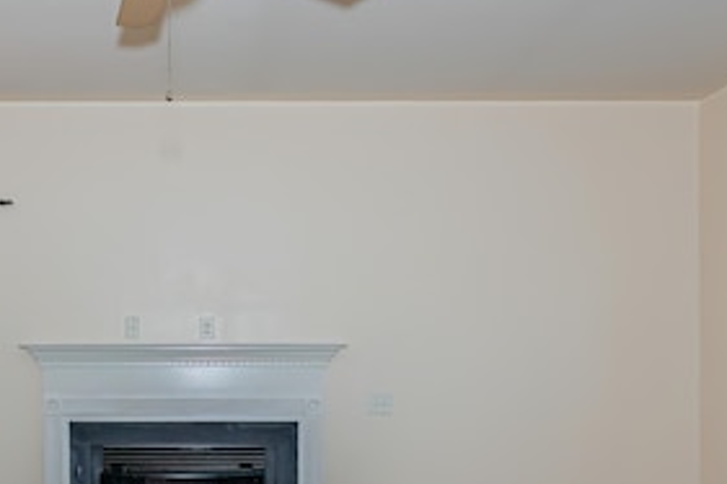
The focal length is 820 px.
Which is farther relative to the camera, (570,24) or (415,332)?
(415,332)

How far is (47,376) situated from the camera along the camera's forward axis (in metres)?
4.07

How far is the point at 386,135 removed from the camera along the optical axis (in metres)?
4.54

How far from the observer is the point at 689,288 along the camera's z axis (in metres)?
4.64

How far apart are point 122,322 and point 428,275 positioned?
1640mm

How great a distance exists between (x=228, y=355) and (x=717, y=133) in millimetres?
2756

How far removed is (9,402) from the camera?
13.4 ft

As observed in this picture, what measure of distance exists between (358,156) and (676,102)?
67.3 inches

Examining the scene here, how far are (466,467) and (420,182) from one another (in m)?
1.54

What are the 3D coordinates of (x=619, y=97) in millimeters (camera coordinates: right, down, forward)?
(1304, -724, 4608)

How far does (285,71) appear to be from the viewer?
13.1 feet

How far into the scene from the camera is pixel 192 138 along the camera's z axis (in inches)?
174

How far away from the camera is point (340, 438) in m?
4.29

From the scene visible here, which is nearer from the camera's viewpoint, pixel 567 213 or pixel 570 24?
pixel 570 24

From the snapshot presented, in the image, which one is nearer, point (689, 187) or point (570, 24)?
point (570, 24)

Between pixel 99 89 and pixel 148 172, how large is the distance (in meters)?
0.48

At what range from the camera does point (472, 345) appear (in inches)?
175

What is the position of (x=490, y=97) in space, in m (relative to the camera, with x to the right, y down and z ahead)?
(0.64, -0.73, 4.53)

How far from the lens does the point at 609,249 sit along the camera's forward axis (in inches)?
181

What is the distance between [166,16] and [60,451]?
7.21 feet

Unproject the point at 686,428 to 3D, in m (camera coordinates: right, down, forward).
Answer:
(1.71, 1.01, 4.54)
